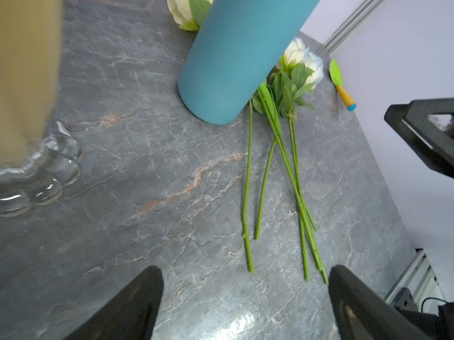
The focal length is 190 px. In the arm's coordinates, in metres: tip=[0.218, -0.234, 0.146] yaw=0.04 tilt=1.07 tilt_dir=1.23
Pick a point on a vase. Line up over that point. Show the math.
Vase: at (247, 33)
Going straight down, the gripper lands at: (169, 275)
Error right in the image ≈ 0.003 m
Error up in the image ≈ 0.191 m
Image right, in the arm's axes = (cos(yaw), sin(yaw)) = (cos(0.04), sin(0.04)) = (0.999, 0.040)
Image up, in the arm's axes = (-sin(yaw), cos(yaw)) = (-0.040, 0.999)
Move = error right × image right + error up × image up = 0.003 × (0.999, 0.040) + 0.191 × (-0.040, 0.999) = (-0.005, 0.191) m
Target = tip + move = (0.218, -0.234) + (-0.005, 0.191) = (0.213, -0.043) m
Length of the move = √((-0.005)² + 0.191²) = 0.191 m
Lined up already (within 0.02 m)? 0.191 ≥ 0.02, so no
